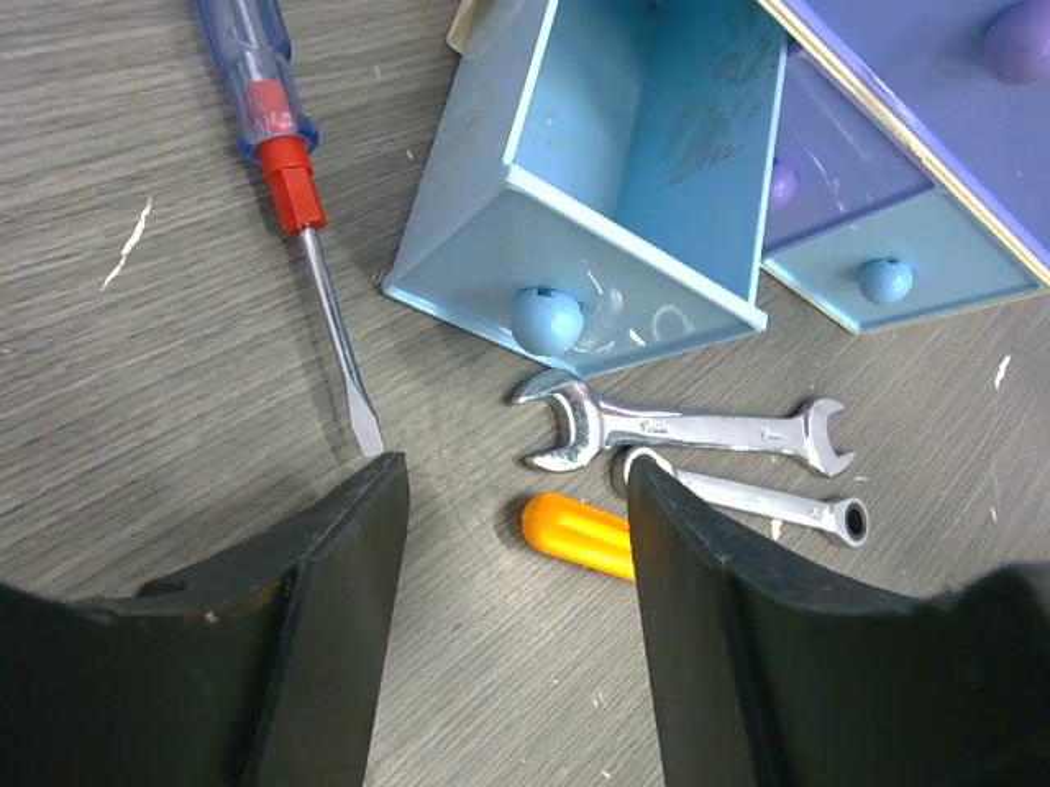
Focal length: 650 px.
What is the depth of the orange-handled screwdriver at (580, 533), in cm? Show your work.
Real size ≈ 1.8 cm
Endpoints: (571, 563), (590, 505)
Apparent size = √((590 − 571)² + (563 − 505)²) = 61 px
Distance = focal length × real size / apparent size = 650 × 1.8 / 61 = 19.2 cm
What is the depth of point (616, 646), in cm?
20.9
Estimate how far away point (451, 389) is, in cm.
19.3
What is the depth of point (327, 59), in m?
0.188
